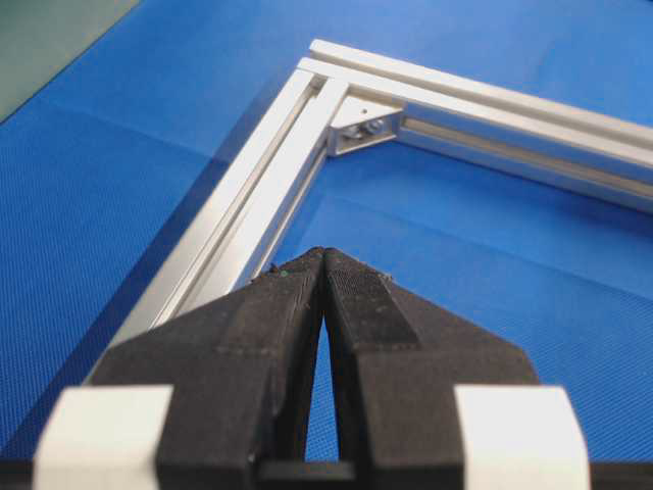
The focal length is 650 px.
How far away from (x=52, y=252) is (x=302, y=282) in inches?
8.03

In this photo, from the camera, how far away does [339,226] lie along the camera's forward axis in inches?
12.10

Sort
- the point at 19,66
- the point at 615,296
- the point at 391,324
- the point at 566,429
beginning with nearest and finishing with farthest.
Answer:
1. the point at 566,429
2. the point at 391,324
3. the point at 615,296
4. the point at 19,66

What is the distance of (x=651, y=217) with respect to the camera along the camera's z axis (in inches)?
12.62

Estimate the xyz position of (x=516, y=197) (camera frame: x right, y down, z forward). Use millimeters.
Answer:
(101, -22, 326)

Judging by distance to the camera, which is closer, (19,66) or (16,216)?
(16,216)

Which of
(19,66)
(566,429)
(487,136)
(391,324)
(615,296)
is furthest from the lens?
(19,66)

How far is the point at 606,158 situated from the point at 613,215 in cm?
3.0

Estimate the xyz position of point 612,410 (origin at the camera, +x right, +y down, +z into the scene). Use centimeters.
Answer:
(11.5, 6.6, 25.0)

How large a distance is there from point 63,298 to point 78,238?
3.3cm

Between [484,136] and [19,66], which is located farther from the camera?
[19,66]

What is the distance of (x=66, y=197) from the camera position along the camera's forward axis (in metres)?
0.310

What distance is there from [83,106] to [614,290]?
286mm

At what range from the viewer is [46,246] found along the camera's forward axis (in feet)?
0.950

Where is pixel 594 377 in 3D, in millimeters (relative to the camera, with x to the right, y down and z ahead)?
(112, 55, 260)

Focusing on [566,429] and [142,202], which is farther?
[142,202]

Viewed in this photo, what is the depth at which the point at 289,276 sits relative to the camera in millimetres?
122

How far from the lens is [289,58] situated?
39.5cm

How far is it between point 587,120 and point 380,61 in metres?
0.111

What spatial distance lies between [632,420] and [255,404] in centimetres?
22.8

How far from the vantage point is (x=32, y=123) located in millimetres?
344

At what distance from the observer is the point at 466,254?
299mm

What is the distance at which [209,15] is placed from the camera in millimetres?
422
